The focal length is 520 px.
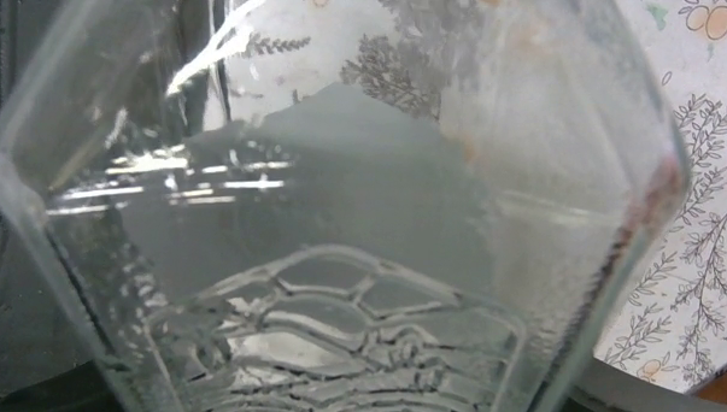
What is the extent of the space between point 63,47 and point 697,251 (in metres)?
0.295

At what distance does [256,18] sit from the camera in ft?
0.660

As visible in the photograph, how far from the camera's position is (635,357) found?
27.2cm

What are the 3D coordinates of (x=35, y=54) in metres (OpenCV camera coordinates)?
(-0.126, -0.058, 0.199)

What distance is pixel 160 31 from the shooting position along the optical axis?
19.9 cm

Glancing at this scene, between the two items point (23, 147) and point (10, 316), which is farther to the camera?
point (10, 316)

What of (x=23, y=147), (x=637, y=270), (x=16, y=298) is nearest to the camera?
(x=23, y=147)

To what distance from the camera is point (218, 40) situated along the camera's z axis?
0.201 meters

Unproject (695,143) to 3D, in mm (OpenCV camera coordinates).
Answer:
(149, -28, 238)

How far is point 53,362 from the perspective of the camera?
239 mm

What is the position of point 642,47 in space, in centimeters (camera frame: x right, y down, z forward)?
(11.5, -6.6, 22.2)

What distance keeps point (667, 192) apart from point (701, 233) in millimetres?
31

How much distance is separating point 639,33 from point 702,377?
189 millimetres

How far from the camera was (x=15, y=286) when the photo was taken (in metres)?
0.226

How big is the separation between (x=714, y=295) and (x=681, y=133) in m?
0.091

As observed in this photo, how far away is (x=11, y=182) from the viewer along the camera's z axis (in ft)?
0.683

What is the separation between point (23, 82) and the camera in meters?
0.202

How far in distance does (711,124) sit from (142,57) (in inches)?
9.55

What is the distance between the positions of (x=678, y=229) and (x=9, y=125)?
29.8 cm

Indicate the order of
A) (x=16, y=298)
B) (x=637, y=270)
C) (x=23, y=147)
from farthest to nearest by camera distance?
(x=637, y=270)
(x=16, y=298)
(x=23, y=147)

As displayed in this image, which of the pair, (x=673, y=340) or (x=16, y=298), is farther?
(x=673, y=340)

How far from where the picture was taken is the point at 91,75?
199 millimetres

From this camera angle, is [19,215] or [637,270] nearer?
[19,215]
